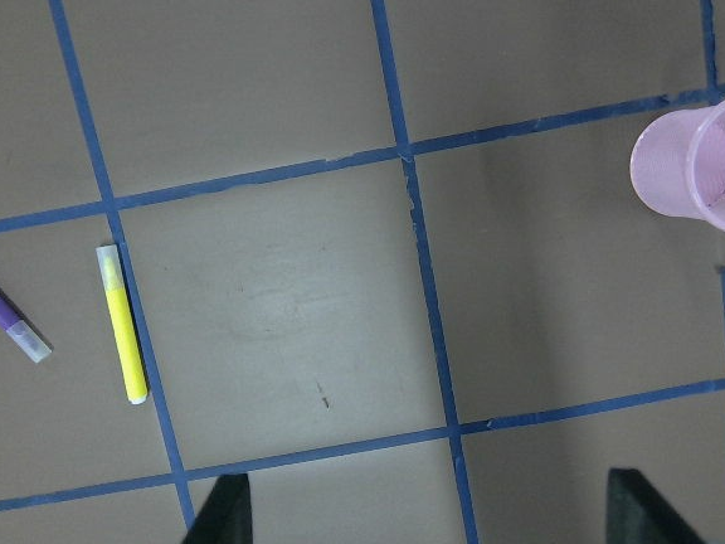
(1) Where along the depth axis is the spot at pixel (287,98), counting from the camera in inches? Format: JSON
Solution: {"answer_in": 18}
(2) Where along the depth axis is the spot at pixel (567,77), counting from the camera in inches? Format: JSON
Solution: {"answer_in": 17}
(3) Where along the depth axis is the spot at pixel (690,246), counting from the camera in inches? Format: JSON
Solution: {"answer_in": 18}
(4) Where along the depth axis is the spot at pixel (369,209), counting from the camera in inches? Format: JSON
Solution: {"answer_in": 18}
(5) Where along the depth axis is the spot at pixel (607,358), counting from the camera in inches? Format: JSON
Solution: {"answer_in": 19}
